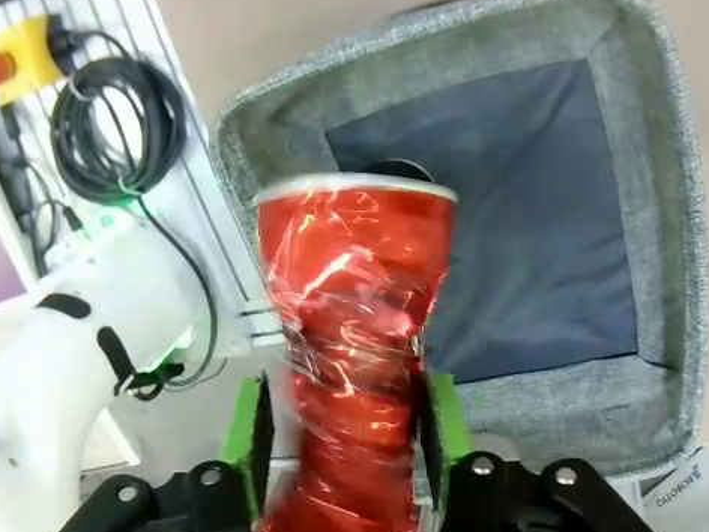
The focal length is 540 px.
Input: Camera distance of the red can at <346, 391>? Tell me briefly.
Output: Estimated at 12.8 cm.
Input: Give the depth of the spot at pixel <535, 110> relative to the camera. Tell me briefly.
Output: 28.5 cm.
Input: Tell me how far into the scene the spot at pixel <530, 392> sits, measured from the camera. Tell me briefly.
Output: That's 36.7 cm.
Input: Judging from the image, how far is the spot at pixel <535, 110> from the red can at <346, 391>? Tell me briefly.
Output: 22.1 cm or so.
Input: Which object, the spot at pixel <530, 251> or the spot at pixel <398, 403>, has more distance to the camera? Tell me briefly.
Output: Looks like the spot at pixel <530, 251>.
